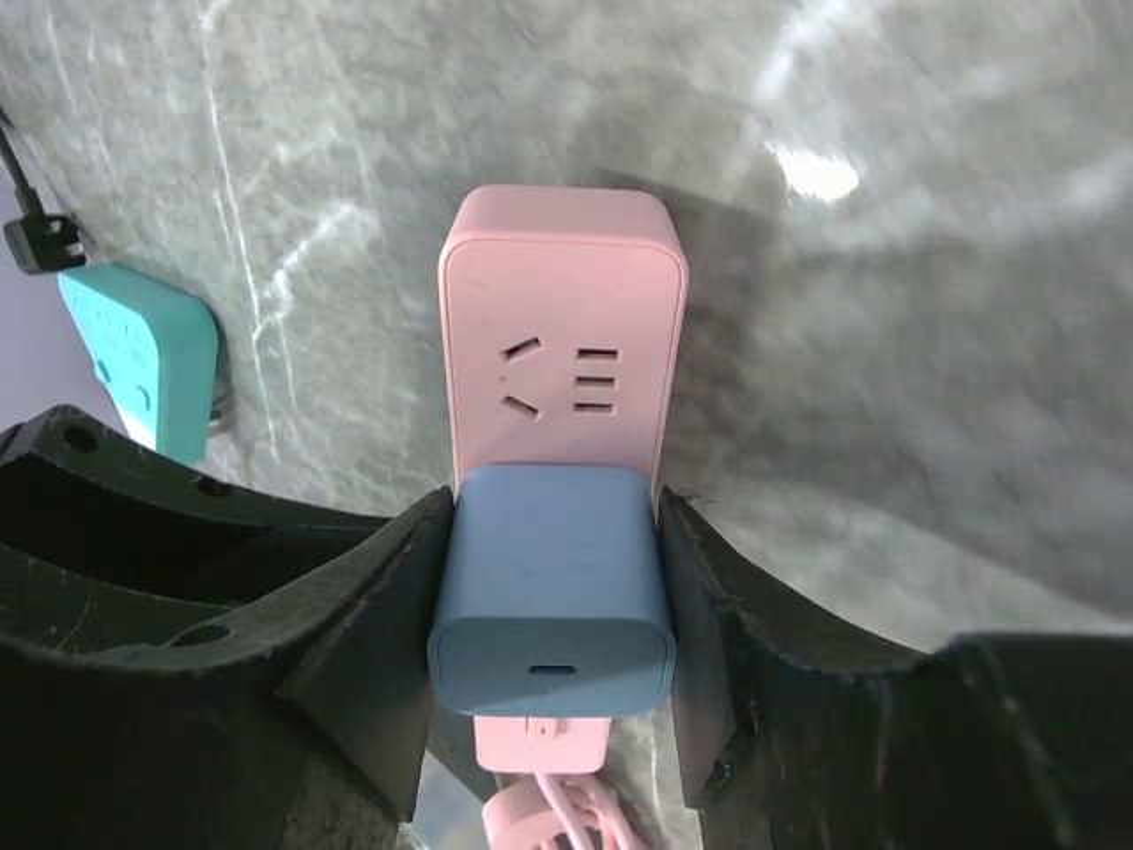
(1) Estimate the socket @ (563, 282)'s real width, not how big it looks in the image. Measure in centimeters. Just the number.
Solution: 4.3
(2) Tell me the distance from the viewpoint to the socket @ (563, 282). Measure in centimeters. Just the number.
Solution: 12.1
